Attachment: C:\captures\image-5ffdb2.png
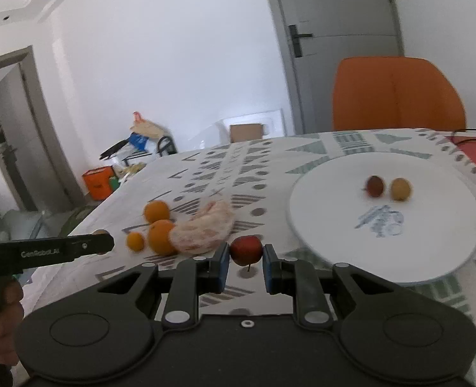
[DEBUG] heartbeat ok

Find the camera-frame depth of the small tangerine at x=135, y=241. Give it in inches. About 10.8 in.
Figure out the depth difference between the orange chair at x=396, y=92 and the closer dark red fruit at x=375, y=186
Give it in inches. About 13.2 in.
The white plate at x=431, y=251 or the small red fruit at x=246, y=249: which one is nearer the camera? The small red fruit.
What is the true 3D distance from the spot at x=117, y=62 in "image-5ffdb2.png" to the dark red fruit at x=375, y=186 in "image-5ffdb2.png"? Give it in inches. About 84.7 in.
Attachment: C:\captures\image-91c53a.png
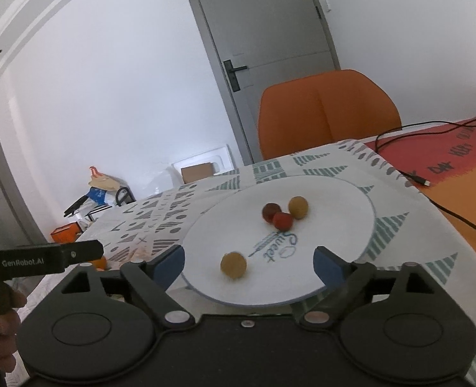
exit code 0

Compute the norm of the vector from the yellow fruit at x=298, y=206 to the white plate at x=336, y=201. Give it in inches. About 1.8 in.
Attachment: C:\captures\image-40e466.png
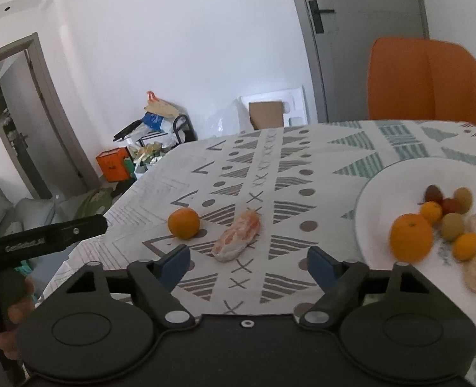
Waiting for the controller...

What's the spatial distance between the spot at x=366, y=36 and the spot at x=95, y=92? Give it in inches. About 92.8 in.
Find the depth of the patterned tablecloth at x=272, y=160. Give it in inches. About 14.1 in.
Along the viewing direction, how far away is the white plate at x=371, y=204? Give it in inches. About 7.5 in.
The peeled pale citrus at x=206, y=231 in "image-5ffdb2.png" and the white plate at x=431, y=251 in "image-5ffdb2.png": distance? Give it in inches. About 8.9 in.
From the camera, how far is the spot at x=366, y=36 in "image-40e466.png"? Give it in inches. About 42.3 in.
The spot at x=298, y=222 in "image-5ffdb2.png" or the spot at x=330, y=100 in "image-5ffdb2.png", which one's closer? The spot at x=298, y=222 in "image-5ffdb2.png".
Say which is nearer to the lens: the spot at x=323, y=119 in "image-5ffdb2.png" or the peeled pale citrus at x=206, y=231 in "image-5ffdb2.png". The peeled pale citrus at x=206, y=231 in "image-5ffdb2.png".
